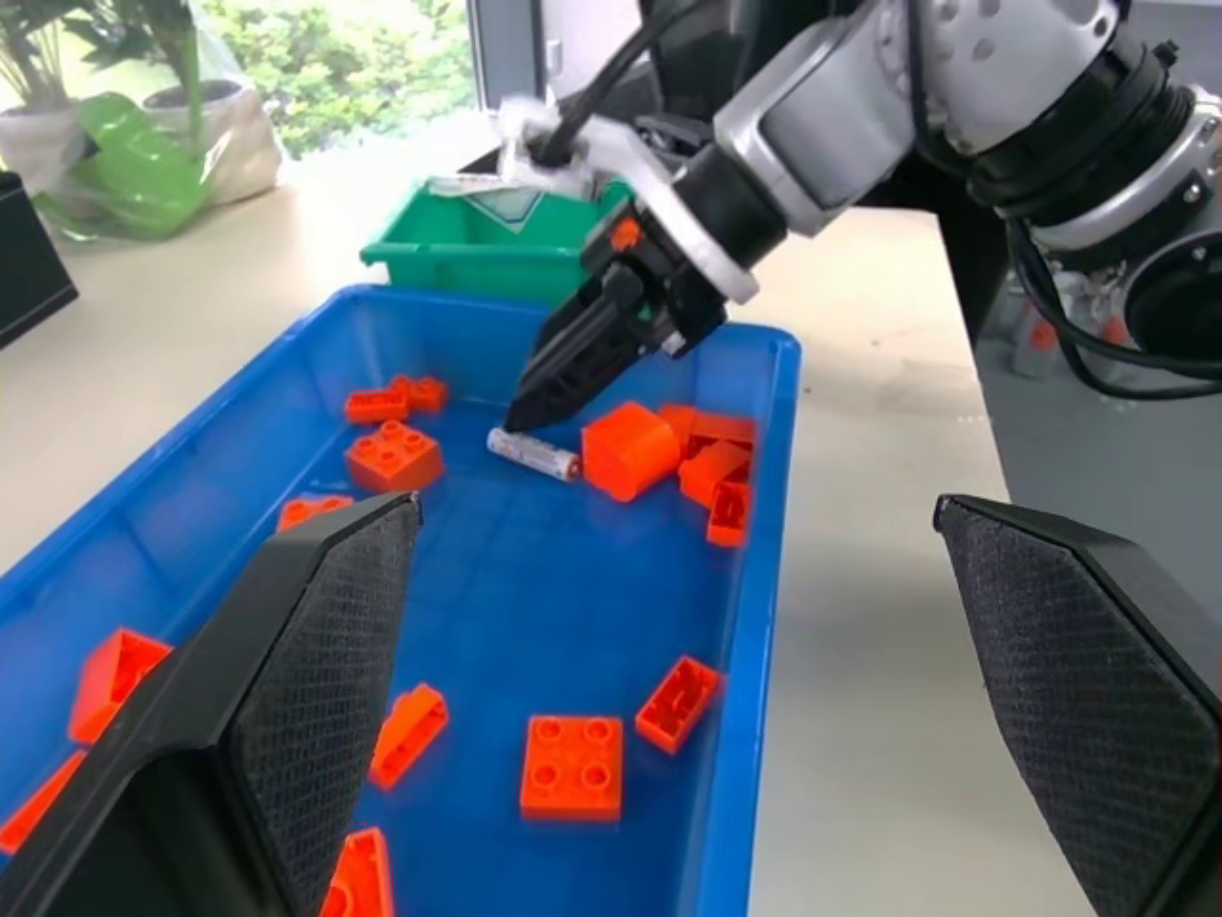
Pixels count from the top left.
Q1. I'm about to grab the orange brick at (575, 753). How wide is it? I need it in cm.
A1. 2.9 cm.

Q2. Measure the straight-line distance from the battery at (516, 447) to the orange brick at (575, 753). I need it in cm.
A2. 15.2 cm.

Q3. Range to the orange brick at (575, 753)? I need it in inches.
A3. 8.9 in.

